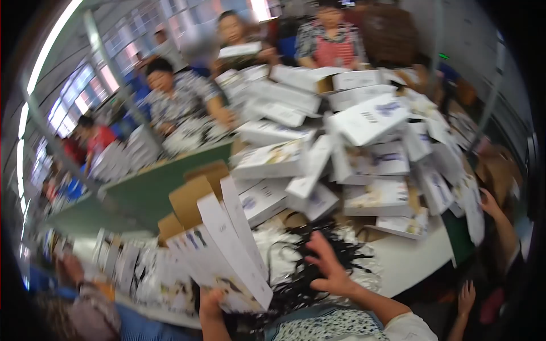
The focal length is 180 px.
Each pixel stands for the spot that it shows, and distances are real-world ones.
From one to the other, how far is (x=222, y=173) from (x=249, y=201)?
0.890ft

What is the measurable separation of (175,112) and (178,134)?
0.22 m

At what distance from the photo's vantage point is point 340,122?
35.3cm

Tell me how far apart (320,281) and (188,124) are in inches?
42.04

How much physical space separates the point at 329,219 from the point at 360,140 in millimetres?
267

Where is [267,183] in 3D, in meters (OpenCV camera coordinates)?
(-0.015, 0.025, 0.578)

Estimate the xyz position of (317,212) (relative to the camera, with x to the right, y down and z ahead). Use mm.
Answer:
(128, 101, 477)

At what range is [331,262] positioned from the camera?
0.969 feet

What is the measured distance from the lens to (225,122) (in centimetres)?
82.1

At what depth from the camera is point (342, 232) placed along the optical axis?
0.45 metres

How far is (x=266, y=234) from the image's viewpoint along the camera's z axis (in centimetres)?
49.2

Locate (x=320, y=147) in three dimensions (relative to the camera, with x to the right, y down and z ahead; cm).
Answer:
(14.3, -8.6, 50.3)

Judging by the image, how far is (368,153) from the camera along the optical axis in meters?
0.43

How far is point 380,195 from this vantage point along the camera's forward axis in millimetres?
409

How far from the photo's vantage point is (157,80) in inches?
31.60

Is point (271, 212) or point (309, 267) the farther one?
point (271, 212)

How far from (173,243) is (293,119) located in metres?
0.43

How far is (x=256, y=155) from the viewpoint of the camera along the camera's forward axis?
49.9 centimetres

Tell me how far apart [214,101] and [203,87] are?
184mm
